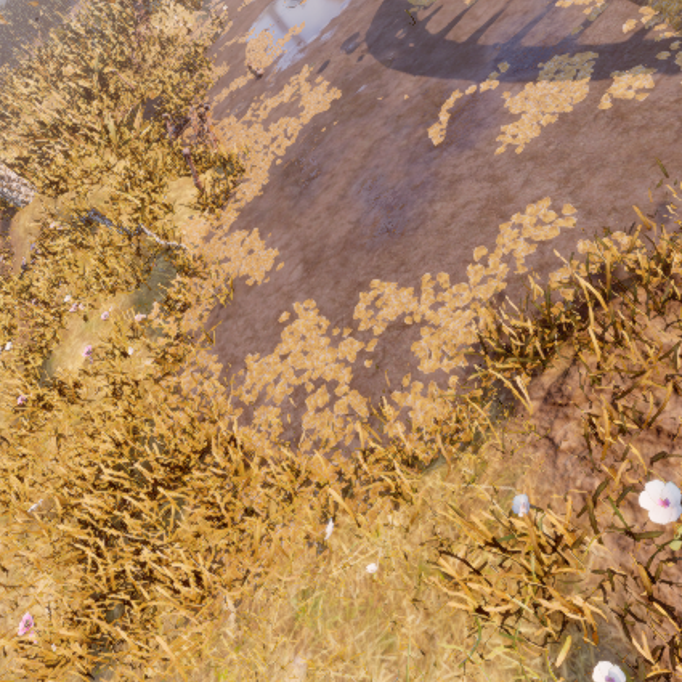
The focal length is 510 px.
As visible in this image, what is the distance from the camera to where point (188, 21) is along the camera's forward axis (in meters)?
20.0

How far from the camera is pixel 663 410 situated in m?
3.47

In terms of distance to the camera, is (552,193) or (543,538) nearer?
(543,538)

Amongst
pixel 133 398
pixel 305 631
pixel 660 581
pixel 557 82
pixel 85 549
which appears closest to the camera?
pixel 660 581

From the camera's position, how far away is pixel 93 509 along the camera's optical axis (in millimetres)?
7072

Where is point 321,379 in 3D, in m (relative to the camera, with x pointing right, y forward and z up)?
(-0.21, 6.28, -0.42)

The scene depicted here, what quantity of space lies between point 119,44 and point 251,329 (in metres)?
17.9

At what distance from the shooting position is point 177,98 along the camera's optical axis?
590 inches

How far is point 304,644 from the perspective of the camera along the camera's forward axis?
14.8ft

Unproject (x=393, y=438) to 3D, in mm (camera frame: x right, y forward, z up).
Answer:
(508, 4930, -878)

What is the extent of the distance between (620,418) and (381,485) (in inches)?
88.0

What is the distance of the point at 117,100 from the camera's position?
621 inches

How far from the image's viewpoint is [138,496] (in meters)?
6.88

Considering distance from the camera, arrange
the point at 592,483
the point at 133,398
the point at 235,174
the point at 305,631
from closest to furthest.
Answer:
the point at 592,483 → the point at 305,631 → the point at 133,398 → the point at 235,174

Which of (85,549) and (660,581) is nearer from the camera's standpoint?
(660,581)

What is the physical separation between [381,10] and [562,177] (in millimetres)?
7541

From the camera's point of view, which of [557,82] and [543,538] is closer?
[543,538]

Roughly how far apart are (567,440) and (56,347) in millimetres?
9353

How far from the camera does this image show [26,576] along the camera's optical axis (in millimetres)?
7099

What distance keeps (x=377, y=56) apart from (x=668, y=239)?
23.9 feet

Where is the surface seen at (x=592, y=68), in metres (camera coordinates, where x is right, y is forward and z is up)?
(3.21, 5.96, 3.48)

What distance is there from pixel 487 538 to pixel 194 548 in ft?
11.8

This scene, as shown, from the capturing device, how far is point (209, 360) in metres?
7.82
